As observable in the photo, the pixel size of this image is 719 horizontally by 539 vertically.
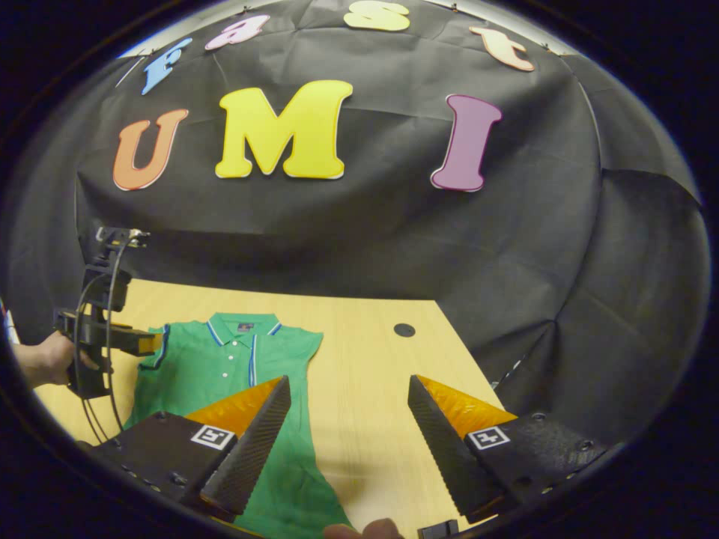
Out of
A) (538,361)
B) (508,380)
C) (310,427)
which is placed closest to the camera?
(310,427)

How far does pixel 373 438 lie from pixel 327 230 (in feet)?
1.710

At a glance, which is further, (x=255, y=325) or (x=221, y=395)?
(x=255, y=325)

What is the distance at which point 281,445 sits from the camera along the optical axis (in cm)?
23.6

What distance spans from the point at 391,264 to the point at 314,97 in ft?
1.791

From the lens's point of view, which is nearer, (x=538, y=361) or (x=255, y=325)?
(x=255, y=325)

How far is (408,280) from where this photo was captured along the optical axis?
685 millimetres

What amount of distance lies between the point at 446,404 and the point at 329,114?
618 mm

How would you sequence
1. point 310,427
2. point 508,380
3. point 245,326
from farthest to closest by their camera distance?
point 508,380 > point 245,326 > point 310,427

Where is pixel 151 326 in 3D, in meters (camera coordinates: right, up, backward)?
(-0.493, -0.149, -0.394)

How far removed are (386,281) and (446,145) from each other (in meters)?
0.454

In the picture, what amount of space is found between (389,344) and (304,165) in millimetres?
504

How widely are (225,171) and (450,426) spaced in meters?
0.672

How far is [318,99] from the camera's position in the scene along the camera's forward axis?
43.4 centimetres

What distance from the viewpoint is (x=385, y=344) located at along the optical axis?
495 mm

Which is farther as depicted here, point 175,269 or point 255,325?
point 175,269

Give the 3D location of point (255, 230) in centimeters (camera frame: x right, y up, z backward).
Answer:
(-26.8, 11.8, -57.7)

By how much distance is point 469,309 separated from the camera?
0.669 metres

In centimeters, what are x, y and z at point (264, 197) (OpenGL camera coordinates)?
(-23.3, 20.6, -54.0)

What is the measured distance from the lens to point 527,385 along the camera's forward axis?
21.46 inches

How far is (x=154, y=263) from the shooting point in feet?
1.896

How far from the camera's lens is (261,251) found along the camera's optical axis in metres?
0.608

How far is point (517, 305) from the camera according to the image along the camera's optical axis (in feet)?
1.952
